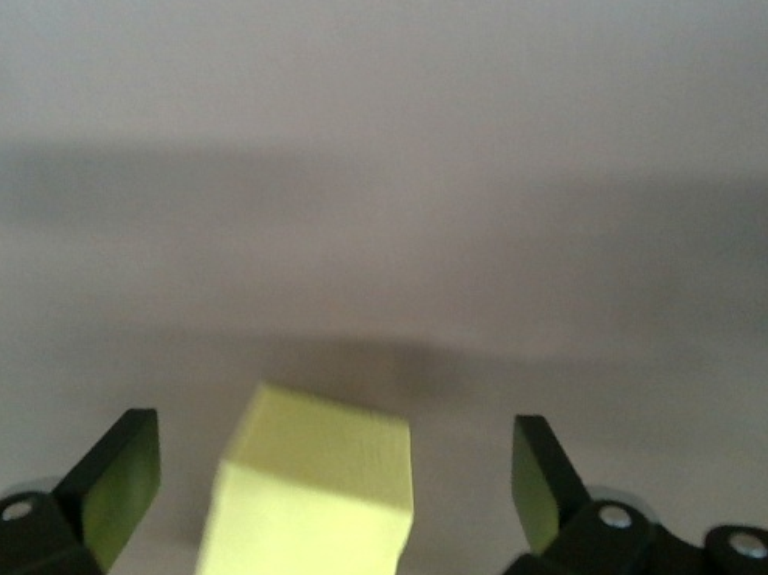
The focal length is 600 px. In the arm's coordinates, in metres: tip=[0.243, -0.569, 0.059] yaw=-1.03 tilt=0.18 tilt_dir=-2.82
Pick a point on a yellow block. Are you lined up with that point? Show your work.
Yellow block: at (313, 482)
Going straight down, the gripper lands at: (354, 335)
Error right in the picture ~ -0.009 m
Error up in the picture ~ -0.021 m
Picture right, in the arm's axes = (cos(yaw), sin(yaw)) = (cos(-1.03), sin(-1.03)) = (0.515, -0.857)
Picture up, in the arm's axes = (-sin(yaw), cos(yaw)) = (0.857, 0.515)
Move = error right * picture right + error up * picture up = -0.009 * (0.515, -0.857) + (-0.021) * (0.857, 0.515) = (-0.023, -0.003) m
Target = tip + move = (0.243, -0.569) + (-0.023, -0.003) = (0.220, -0.572) m
Length of the move = sqrt((-0.023)**2 + (-0.003)**2) = 0.023 m
Lined up (within 0.02 m)? 0.023 >= 0.02, so no
